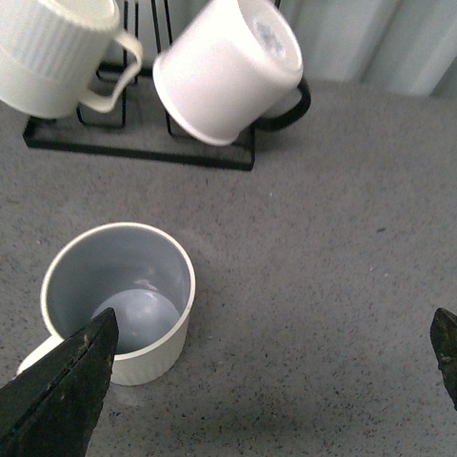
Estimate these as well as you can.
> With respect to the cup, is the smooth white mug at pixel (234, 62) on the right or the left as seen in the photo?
right
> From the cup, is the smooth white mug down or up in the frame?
up
